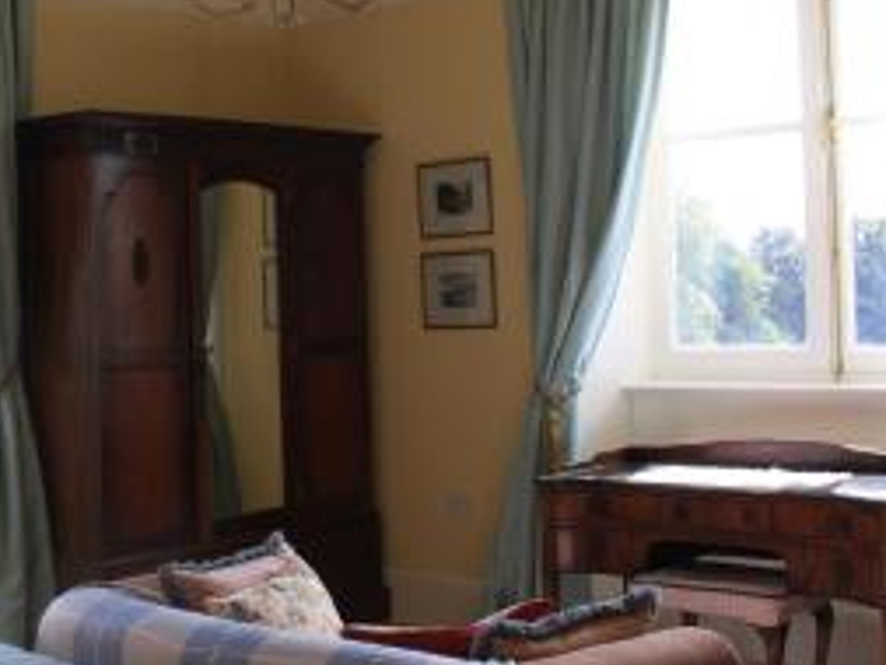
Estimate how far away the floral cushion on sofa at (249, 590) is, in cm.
308.2
